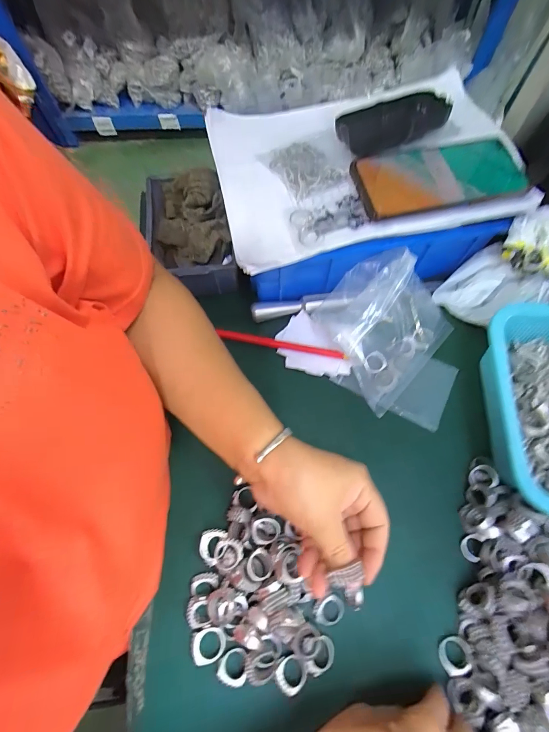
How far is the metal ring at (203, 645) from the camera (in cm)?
25.8
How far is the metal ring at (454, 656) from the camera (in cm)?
26.2
